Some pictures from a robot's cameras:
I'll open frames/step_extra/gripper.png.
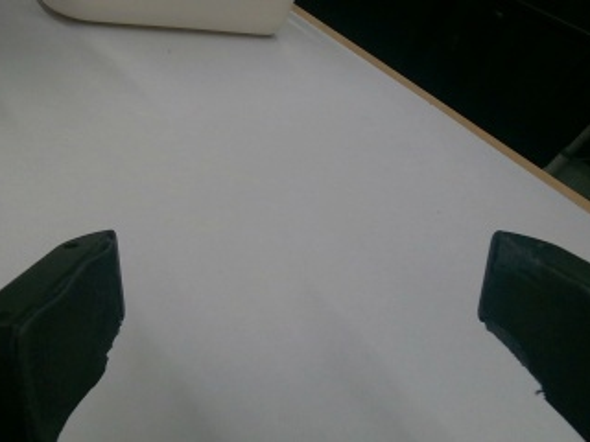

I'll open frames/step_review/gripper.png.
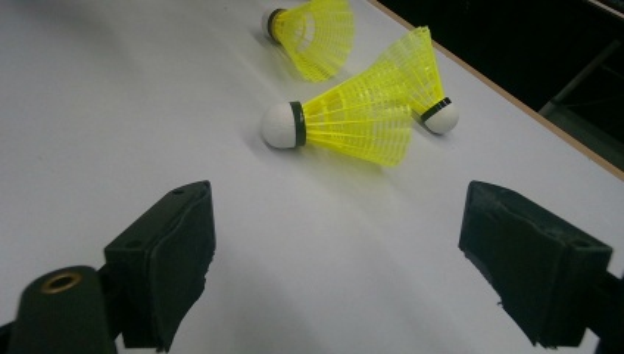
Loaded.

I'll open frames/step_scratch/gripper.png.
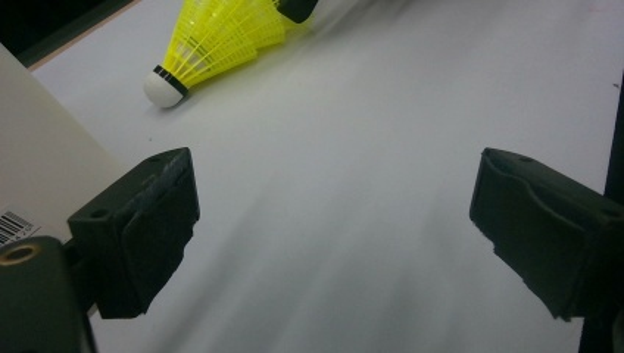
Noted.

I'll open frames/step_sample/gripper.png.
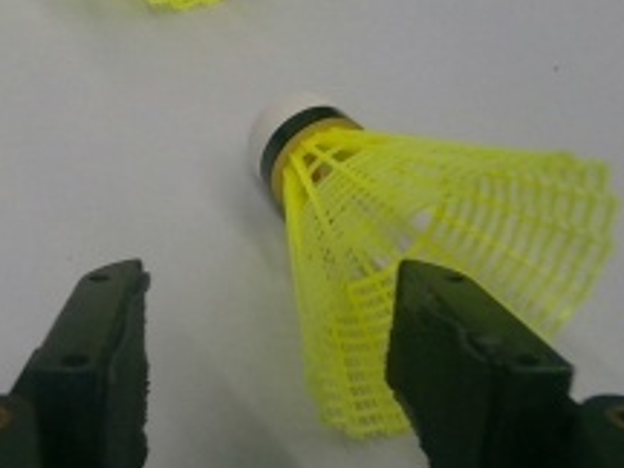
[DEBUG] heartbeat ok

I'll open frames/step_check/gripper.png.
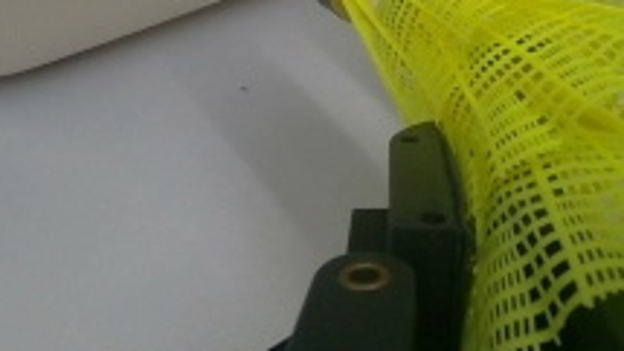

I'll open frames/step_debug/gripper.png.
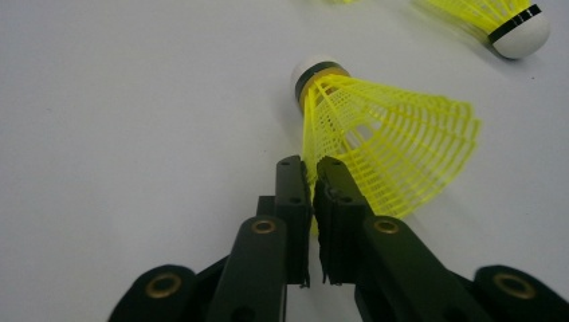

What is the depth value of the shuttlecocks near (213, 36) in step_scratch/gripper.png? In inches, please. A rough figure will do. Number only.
9
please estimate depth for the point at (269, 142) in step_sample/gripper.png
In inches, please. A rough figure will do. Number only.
6
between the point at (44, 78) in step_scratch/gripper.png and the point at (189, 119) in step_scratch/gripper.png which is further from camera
point at (44, 78) in step_scratch/gripper.png
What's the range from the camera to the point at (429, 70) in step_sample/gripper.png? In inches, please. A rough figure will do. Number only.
9
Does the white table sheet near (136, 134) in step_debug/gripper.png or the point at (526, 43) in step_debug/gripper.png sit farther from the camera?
point at (526, 43) in step_debug/gripper.png
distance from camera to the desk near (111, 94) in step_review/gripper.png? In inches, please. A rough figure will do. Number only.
7
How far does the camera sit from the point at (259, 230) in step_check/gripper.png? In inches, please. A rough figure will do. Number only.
7
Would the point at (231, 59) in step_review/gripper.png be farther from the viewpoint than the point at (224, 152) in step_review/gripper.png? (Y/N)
Y.
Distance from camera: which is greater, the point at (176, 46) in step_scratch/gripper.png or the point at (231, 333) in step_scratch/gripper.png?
point at (176, 46) in step_scratch/gripper.png
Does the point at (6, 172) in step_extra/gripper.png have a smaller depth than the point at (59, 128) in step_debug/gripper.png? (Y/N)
N.
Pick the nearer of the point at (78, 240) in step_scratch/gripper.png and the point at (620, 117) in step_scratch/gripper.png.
point at (78, 240) in step_scratch/gripper.png
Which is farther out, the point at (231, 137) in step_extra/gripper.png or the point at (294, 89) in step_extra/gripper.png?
point at (294, 89) in step_extra/gripper.png
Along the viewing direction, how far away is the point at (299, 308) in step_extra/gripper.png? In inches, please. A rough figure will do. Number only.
7
